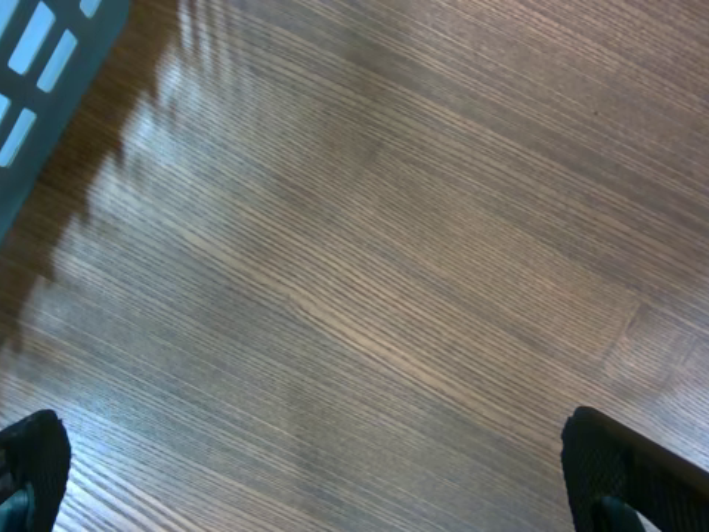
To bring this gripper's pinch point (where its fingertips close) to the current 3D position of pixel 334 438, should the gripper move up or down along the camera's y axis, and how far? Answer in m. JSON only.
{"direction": "down", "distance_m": 0.057}

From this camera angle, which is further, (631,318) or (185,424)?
(631,318)

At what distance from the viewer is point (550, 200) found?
0.864 ft

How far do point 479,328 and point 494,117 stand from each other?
113 mm

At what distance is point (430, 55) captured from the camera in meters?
0.258

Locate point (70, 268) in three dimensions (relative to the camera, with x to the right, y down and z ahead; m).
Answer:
(-0.149, 0.001, 0.240)

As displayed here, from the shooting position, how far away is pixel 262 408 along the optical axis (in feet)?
0.818

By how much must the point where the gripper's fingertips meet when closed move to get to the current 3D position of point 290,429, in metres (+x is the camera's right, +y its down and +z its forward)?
(-0.026, 0.052, 0.156)

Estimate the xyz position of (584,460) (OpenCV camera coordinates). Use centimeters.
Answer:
(4.1, 3.5, 8.9)

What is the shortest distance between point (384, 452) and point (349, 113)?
0.593 ft

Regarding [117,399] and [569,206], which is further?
[569,206]

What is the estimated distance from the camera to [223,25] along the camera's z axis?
24.8 centimetres

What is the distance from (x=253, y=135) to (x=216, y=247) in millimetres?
62

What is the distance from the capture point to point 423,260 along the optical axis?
25.7 centimetres

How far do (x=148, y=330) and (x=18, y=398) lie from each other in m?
0.078

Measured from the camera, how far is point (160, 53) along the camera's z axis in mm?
245

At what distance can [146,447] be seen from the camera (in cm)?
24.4

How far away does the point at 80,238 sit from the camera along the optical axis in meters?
0.241

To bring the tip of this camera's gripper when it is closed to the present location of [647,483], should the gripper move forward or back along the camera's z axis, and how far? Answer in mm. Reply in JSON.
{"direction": "back", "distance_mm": 21}

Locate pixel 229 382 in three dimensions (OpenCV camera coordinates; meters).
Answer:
(-0.066, 0.061, 0.248)

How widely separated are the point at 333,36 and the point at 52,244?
184 mm

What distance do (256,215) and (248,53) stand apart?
0.280ft

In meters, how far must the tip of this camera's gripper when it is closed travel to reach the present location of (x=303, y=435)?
0.167

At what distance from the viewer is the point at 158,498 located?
244 millimetres
